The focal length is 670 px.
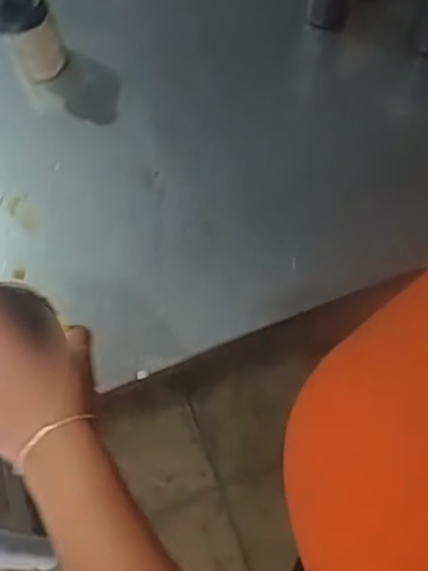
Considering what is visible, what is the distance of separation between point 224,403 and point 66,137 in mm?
846

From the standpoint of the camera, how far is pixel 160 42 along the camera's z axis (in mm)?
781

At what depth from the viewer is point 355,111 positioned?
2.372 ft

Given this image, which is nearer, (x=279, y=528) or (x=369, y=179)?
(x=369, y=179)

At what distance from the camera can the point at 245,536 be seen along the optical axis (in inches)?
53.64

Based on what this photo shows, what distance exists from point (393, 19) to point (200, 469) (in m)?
0.97

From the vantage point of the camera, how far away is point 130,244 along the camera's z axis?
26.42 inches

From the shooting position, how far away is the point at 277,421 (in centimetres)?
143.6

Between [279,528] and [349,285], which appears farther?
[279,528]

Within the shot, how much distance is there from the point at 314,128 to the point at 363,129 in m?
0.05

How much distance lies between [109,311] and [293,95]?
318mm

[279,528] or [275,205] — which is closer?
[275,205]

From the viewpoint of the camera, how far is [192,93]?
740mm

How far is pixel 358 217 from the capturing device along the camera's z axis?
0.69 metres

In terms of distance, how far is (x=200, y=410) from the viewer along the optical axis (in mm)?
1409

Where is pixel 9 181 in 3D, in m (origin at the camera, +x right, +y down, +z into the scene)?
(-0.213, -0.109, 0.690)

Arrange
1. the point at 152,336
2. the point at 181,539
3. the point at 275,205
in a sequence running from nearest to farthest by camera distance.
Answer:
the point at 152,336 → the point at 275,205 → the point at 181,539

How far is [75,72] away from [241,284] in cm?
30.8

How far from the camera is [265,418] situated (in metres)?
1.43

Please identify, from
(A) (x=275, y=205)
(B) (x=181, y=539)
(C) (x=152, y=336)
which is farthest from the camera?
(B) (x=181, y=539)

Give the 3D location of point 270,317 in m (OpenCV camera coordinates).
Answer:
(0.054, 0.030, 0.642)

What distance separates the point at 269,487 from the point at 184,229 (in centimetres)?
87.7

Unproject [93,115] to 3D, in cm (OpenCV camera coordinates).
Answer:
(-13.3, -18.8, 72.6)
